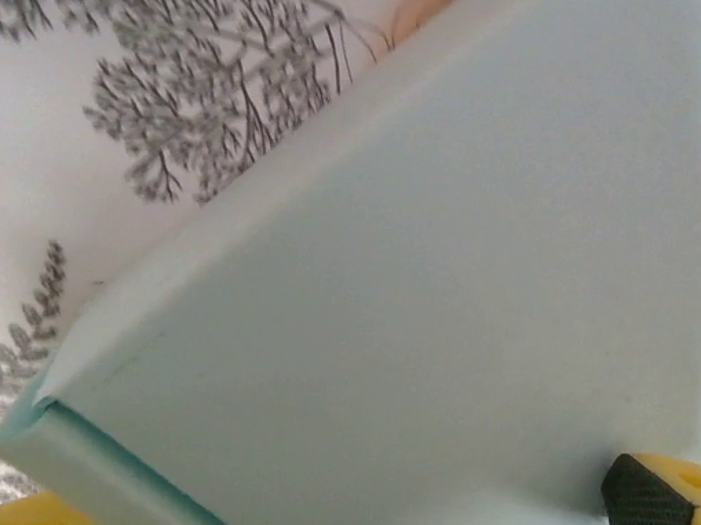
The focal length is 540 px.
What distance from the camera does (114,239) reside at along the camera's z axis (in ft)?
0.315

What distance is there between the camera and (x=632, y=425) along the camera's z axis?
8.8cm

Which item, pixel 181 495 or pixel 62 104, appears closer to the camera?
pixel 181 495

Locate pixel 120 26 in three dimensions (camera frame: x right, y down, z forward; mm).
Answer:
(-37, -38, 90)

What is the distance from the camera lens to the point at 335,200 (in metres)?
0.063

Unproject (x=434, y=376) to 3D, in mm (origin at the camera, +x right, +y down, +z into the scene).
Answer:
(11, 16, 72)

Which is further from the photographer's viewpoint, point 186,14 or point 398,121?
point 186,14

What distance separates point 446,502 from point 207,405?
0.039 m

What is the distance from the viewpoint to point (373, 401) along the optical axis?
0.228 ft

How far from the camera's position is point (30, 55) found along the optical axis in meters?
0.088

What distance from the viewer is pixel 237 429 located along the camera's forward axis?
0.211 ft

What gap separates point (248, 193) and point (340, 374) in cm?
2.8

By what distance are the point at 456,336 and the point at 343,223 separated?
0.89 inches

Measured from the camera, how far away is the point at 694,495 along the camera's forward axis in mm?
68

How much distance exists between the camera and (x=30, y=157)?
9.0cm

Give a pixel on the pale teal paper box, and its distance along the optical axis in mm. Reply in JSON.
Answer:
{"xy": [467, 272], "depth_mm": 71}

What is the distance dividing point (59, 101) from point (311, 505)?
7.4 cm
